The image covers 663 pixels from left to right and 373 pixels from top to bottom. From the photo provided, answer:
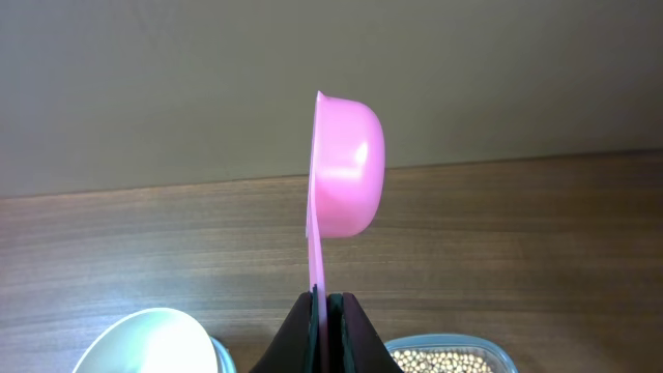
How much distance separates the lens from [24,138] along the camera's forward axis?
51.0 centimetres

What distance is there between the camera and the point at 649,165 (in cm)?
54.7

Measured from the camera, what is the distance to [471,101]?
1.533 ft

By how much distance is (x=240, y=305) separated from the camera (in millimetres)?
489

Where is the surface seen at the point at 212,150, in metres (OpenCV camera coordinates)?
(-0.187, -0.057, 0.544)

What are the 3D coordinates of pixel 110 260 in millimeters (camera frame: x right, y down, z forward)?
(-361, 124, 552)

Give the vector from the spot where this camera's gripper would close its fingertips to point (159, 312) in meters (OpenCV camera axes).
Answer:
(-0.198, 0.113, 0.296)

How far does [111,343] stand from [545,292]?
1.822ft

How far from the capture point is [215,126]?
19.59 inches

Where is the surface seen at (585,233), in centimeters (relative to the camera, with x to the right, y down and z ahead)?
(38.3, 7.1, 49.4)

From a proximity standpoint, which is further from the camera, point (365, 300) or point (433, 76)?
point (365, 300)

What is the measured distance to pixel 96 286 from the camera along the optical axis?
20.83 inches

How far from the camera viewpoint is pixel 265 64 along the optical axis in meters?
0.408

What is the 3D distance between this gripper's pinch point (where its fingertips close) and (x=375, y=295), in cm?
40.6

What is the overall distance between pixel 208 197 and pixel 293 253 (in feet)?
0.647

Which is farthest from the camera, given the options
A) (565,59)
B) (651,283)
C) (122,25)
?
(651,283)

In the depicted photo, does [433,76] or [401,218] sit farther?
[401,218]

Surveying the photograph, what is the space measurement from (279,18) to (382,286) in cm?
37.2

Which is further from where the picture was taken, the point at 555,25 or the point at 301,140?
the point at 301,140

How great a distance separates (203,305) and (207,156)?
23.4 centimetres

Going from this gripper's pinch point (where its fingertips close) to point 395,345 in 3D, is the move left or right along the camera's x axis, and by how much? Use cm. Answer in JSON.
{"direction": "right", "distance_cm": 7.5}

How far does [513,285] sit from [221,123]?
47.6cm

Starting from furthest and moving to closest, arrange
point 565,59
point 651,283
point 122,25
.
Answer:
point 651,283, point 565,59, point 122,25

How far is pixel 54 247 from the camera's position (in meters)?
0.578

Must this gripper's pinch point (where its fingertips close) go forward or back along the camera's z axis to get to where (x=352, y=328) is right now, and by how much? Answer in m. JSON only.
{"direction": "back", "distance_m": 0.024}

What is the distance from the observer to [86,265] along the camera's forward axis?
55.1 centimetres

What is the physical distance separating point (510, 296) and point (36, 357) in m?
0.673
